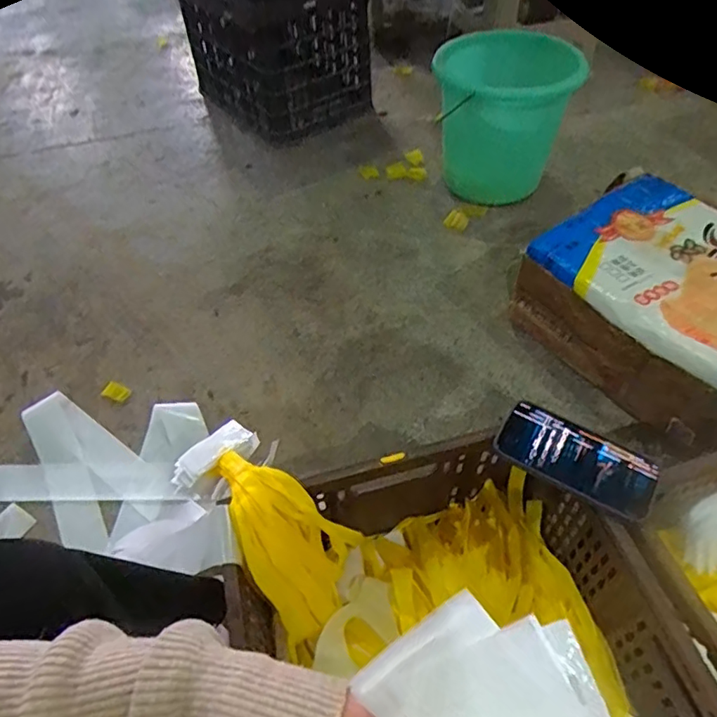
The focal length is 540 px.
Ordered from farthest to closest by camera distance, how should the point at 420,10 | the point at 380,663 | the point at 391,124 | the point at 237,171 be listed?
the point at 420,10 → the point at 391,124 → the point at 237,171 → the point at 380,663

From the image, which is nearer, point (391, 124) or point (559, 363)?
point (559, 363)

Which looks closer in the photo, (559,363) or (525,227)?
(559,363)

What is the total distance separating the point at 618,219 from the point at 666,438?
0.368m

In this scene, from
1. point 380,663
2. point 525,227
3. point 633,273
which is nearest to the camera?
point 380,663

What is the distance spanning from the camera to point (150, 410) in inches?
35.06

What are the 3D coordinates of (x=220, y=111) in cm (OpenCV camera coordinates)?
(-40.0, -71.5, 157.0)

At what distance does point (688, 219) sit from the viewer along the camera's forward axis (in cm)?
90.9

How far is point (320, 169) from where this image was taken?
1.379 m

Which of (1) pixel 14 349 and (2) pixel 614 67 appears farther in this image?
(2) pixel 614 67

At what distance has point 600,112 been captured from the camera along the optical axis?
1.575 m

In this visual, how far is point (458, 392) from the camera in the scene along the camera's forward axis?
0.939 m

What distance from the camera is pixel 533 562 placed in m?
0.674

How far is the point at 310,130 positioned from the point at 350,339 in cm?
67.9

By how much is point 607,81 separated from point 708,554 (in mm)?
1493

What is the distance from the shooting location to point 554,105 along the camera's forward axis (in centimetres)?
109.4

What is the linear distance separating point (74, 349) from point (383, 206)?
730 millimetres

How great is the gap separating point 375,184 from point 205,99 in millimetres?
661

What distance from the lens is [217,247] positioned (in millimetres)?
1217

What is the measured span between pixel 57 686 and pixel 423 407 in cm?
74.1

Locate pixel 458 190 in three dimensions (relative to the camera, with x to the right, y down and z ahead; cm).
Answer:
(22.9, -38.4, 124.3)

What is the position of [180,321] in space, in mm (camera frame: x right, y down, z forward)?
(-353, -73, 1075)

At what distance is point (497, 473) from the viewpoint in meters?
0.708
